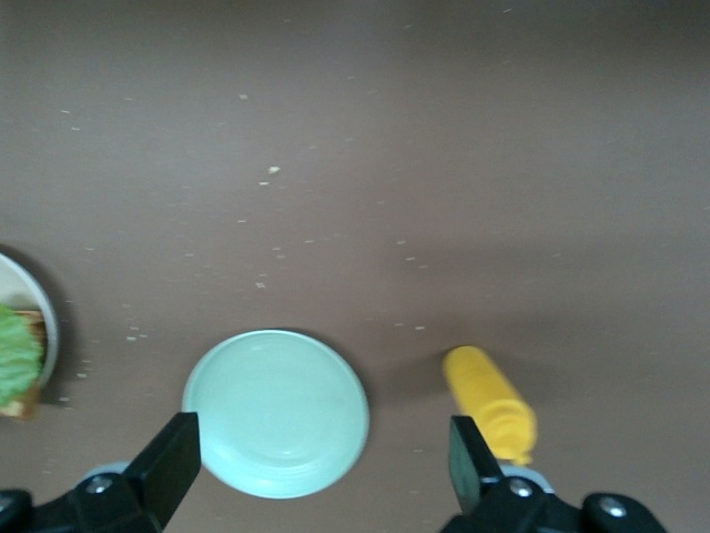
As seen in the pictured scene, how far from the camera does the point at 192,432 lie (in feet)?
0.468

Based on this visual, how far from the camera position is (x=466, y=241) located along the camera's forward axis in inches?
17.84

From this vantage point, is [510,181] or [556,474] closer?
[510,181]

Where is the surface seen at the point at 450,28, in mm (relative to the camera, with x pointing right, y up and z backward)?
(91, 236, -419)

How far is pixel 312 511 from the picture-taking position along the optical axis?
51.4 cm

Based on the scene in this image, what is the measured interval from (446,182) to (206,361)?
316 mm

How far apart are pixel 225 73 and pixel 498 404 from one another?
40.3cm

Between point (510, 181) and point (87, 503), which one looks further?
point (510, 181)

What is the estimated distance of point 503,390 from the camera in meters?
0.365

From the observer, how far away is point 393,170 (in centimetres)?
44.3

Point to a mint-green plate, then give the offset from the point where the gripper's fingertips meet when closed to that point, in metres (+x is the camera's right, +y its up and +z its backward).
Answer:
[276, 413], offset (-0.082, -0.106, -0.325)

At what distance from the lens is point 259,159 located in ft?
1.460

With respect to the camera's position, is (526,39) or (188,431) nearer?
(188,431)

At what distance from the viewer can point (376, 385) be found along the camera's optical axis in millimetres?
484

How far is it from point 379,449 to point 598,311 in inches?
11.35

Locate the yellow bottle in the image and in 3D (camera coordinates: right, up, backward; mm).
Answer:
(490, 406), at (106, -111, -342)

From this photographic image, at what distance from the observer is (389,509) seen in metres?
0.511

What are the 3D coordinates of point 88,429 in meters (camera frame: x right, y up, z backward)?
(-0.320, -0.191, -0.504)

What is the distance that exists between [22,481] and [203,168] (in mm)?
444
